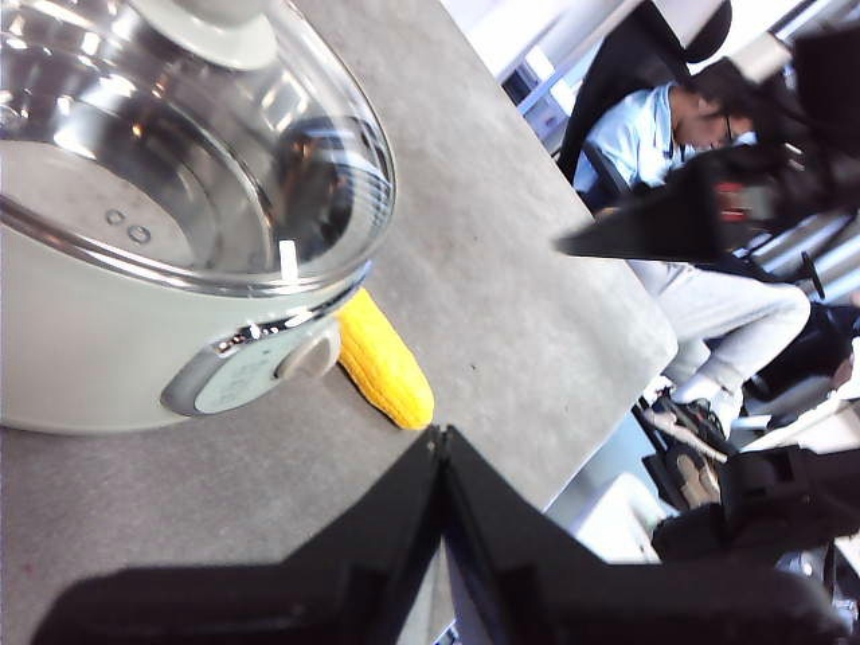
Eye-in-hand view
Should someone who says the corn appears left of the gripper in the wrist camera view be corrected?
no
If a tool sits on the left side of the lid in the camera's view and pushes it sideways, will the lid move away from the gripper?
no
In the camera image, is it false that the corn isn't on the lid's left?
no
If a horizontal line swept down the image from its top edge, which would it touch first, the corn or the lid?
the lid
